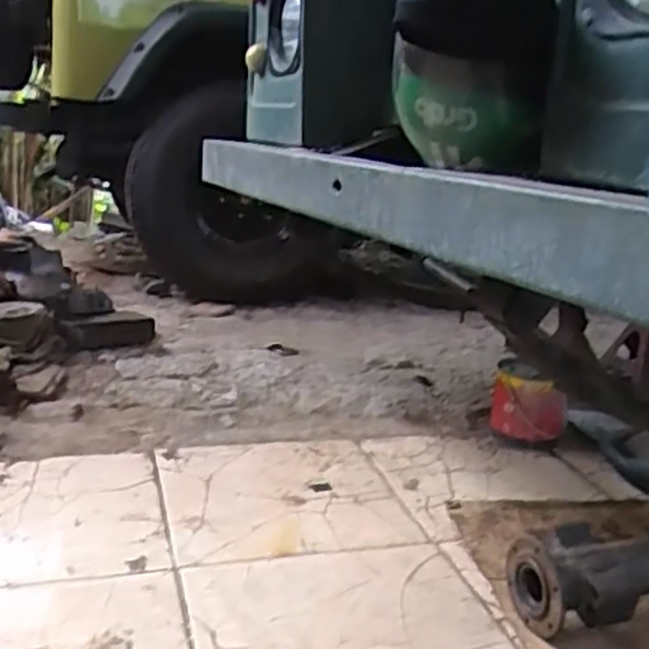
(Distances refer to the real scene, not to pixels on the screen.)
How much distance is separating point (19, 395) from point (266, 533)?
67.1cm

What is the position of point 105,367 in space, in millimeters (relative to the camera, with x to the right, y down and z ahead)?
(-535, 105, 1909)

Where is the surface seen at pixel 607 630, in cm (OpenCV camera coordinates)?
(38.1, 41.1, 102.4)

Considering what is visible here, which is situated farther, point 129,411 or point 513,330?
point 129,411

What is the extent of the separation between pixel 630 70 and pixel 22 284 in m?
1.652

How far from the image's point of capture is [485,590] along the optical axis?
1.106 m

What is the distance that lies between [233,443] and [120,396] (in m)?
0.326

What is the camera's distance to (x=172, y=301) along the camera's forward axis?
2.656 metres

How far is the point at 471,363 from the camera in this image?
227.0 cm

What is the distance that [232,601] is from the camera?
3.388 feet

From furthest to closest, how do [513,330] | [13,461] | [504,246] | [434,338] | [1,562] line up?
[434,338] → [13,461] → [1,562] → [513,330] → [504,246]

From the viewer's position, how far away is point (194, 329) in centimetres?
237.0

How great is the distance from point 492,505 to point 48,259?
1379 mm

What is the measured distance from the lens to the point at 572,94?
0.883m

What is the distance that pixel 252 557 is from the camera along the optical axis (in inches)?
44.44

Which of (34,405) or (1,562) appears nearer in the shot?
(1,562)

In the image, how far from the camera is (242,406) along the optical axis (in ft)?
5.737

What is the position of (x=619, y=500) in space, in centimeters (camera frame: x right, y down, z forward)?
(54.0, 32.2, 139.0)

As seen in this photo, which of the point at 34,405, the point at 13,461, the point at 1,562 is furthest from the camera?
the point at 34,405

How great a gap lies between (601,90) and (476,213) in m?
0.197

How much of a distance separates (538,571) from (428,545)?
0.237 m

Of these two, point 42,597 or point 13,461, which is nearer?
point 42,597

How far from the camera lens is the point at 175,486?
134.0 centimetres
